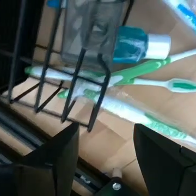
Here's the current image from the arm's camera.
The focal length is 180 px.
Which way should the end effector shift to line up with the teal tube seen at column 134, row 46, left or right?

right

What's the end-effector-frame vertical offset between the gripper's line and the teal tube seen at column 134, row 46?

up by 1.8 in

